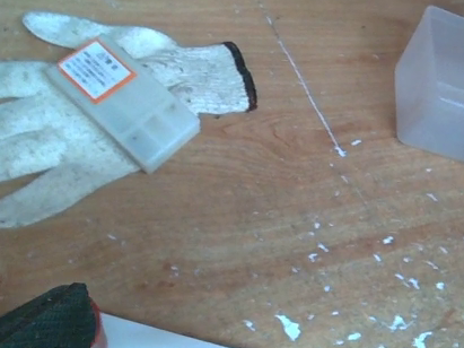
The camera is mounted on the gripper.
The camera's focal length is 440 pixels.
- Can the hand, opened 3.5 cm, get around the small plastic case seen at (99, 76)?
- no
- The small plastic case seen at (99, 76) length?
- 9.7 cm
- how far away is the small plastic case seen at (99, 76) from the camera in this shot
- 29.3 cm
